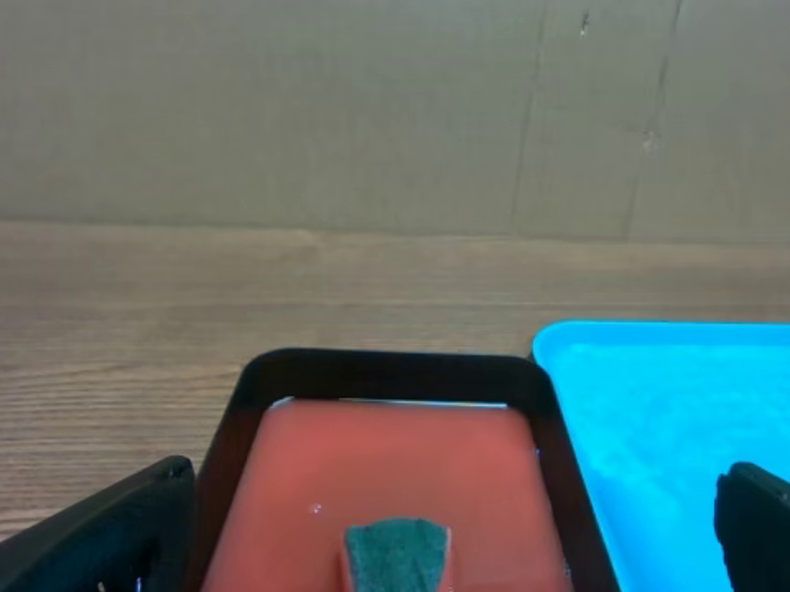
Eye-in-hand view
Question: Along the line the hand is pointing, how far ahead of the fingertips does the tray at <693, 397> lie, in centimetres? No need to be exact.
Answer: 25cm

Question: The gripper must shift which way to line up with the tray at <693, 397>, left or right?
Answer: right

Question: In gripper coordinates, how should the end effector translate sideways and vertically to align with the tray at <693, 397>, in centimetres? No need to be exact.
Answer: right by 17cm, then down by 16cm

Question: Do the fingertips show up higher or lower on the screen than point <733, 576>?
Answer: higher

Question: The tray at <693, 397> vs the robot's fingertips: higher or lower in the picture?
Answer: higher

